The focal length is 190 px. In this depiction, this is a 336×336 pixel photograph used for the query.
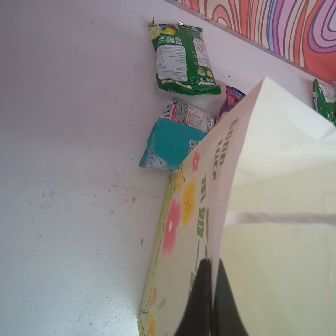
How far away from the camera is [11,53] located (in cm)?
33.3

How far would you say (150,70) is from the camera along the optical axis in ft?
1.231

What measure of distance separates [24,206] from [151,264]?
185mm

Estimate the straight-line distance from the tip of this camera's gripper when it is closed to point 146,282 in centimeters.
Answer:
23.1

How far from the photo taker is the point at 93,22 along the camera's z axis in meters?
0.372

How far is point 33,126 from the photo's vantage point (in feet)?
1.043

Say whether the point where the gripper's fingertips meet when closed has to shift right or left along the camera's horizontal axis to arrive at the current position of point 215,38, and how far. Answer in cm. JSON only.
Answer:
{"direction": "right", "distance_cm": 9.5}

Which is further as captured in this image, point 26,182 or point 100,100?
point 100,100

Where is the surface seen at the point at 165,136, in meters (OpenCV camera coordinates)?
(-0.002, -0.047, 0.306)

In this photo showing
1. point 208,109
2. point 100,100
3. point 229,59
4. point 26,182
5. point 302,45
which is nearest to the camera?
point 26,182

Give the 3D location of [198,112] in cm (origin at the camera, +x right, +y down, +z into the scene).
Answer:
(5.5, -9.4, 33.1)

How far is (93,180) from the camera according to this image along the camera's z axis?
1.040ft

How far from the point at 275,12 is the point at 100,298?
0.644m

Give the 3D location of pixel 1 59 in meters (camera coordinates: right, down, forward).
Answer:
(-0.237, -0.150, 0.329)

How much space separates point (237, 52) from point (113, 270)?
0.498 metres

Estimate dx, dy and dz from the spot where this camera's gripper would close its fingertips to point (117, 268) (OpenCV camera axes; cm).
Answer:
(-9.0, 8.9, 20.5)

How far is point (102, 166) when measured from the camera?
0.323 meters

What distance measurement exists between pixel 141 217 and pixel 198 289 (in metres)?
0.252

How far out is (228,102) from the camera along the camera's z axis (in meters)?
0.362

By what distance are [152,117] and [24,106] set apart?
0.182 metres

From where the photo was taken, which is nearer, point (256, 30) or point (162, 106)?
point (162, 106)

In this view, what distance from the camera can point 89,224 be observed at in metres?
0.304

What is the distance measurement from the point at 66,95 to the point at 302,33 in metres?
0.566

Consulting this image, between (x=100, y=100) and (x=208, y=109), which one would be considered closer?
(x=100, y=100)

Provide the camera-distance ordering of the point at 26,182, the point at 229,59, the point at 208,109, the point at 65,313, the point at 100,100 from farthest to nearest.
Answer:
1. the point at 229,59
2. the point at 208,109
3. the point at 100,100
4. the point at 26,182
5. the point at 65,313

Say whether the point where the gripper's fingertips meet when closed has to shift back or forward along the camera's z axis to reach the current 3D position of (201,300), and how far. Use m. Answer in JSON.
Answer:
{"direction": "back", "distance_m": 0.026}

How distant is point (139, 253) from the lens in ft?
1.008
